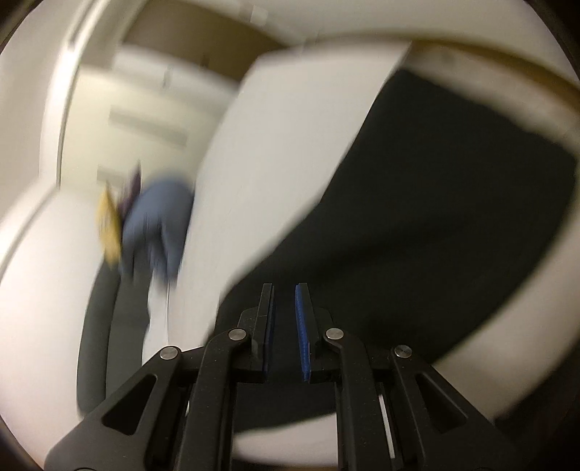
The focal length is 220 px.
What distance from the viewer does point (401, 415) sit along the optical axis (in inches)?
1.80

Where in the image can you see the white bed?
(275, 152)

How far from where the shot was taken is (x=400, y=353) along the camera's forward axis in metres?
0.064

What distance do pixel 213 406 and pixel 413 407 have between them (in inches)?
2.17

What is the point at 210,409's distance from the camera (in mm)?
43

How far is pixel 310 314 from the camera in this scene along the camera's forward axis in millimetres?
89

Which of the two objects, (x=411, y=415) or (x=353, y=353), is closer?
(x=411, y=415)

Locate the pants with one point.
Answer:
[416, 225]

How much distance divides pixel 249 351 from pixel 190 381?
0.025m

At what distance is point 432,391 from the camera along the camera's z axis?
4.9 cm

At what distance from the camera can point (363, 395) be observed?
48 mm

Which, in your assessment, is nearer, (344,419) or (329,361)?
(344,419)

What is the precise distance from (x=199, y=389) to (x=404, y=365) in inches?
2.55

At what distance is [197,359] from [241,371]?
0.017 m

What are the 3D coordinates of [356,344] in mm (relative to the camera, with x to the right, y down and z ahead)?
(23, 35, 68)

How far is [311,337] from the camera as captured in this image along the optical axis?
2.92 inches

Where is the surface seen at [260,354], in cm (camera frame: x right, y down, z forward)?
(-0.9, 3.9, 7.0)

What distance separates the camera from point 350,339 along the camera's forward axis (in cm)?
7.2
